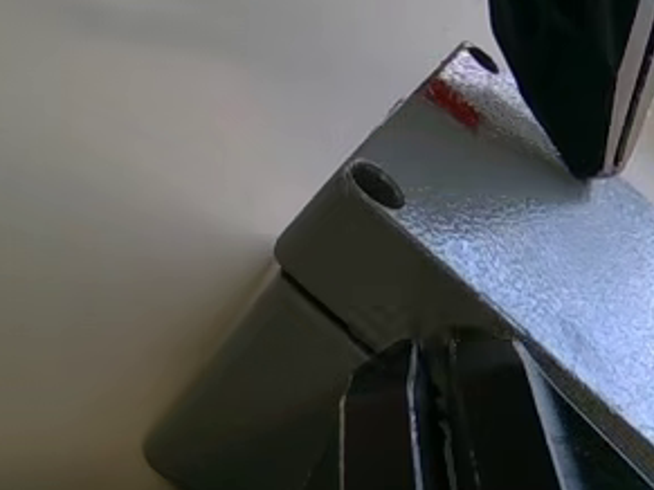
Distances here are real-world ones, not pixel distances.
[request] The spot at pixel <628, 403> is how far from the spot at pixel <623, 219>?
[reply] Approximately 5.0 cm
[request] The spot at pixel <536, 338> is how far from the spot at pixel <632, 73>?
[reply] Approximately 5.6 cm
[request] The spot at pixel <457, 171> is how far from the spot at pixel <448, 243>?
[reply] Approximately 1.9 cm
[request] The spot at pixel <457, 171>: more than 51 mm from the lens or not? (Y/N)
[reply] Y
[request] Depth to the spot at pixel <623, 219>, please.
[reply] Approximately 14.9 cm
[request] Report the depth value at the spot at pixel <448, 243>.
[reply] Approximately 10.8 cm
